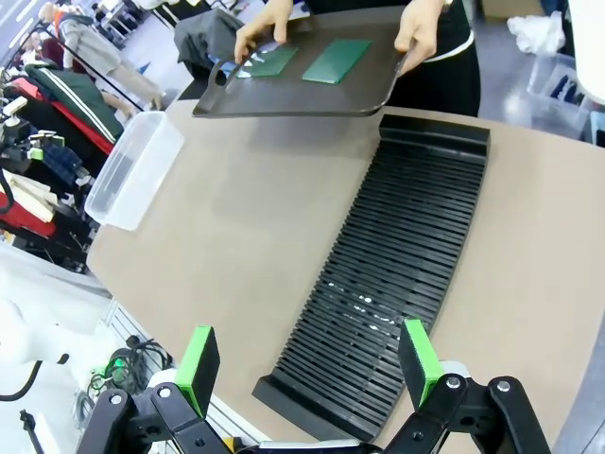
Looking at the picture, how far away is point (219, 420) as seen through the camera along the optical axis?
0.66 metres

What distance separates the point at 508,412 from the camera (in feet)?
0.26

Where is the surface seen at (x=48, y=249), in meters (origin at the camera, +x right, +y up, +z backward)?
(-1.723, -0.091, -1.863)

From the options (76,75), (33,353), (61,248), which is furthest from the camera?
(61,248)

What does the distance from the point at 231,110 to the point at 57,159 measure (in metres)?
1.53

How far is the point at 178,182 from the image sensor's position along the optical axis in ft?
2.69

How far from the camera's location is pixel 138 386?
2.583 ft

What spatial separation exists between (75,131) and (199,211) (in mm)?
1416

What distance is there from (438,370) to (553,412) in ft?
1.16

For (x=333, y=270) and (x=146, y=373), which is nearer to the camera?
(x=333, y=270)

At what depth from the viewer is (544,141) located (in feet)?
1.36

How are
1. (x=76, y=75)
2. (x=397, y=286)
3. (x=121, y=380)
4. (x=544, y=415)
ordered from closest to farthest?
(x=544, y=415) < (x=397, y=286) < (x=121, y=380) < (x=76, y=75)

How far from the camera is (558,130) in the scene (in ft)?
4.06

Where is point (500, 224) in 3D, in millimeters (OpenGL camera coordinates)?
(267, 15, -412)

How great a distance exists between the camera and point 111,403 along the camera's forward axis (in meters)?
0.09

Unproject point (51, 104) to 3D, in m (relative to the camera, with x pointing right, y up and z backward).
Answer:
(-1.341, 0.697, -1.372)

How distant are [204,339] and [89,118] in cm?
191.3

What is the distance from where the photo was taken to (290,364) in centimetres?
46.8

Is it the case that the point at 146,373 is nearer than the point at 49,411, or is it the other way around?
the point at 146,373

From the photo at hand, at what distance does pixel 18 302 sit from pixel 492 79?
288.4cm

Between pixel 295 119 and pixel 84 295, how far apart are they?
201.8cm

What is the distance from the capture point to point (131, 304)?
0.74 metres

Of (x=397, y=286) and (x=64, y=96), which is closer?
(x=397, y=286)
